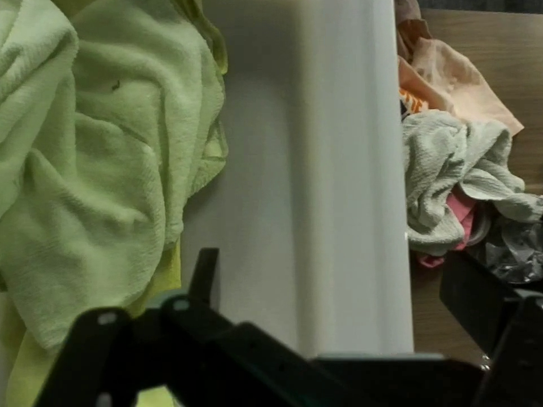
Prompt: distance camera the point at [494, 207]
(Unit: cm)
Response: 63.6 cm

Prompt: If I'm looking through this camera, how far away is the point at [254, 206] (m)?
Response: 0.317 m

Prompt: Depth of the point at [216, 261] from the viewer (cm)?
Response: 14.1 cm

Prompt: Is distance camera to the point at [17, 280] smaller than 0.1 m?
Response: no

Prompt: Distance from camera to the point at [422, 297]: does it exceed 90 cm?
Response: no

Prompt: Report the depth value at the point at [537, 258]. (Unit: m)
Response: 0.645 m

